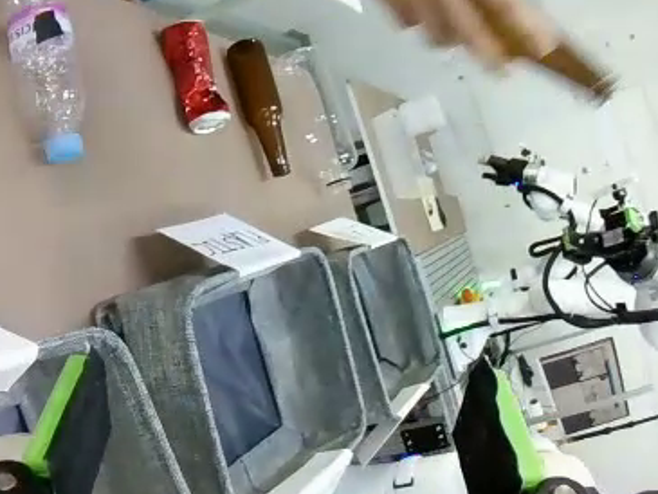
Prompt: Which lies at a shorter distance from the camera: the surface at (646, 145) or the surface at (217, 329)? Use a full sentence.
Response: Of the surface at (646, 145) and the surface at (217, 329), the lower depth value goes to the surface at (217, 329).

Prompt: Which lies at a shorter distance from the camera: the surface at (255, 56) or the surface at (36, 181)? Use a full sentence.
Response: Of the surface at (255, 56) and the surface at (36, 181), the lower depth value goes to the surface at (36, 181).

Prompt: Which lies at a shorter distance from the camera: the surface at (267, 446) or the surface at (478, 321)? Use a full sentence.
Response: Of the surface at (267, 446) and the surface at (478, 321), the lower depth value goes to the surface at (267, 446).

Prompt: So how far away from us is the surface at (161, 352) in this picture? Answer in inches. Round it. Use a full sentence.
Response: Along the camera's viewing axis, the surface at (161, 352) is 19 inches out.

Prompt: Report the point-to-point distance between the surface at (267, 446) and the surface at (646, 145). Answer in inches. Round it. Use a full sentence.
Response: The surface at (646, 145) lies at a distance from the surface at (267, 446) of about 125 inches.

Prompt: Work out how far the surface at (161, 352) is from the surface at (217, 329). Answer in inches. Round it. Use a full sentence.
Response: The segment joining the surface at (161, 352) and the surface at (217, 329) has a length of 7 inches.

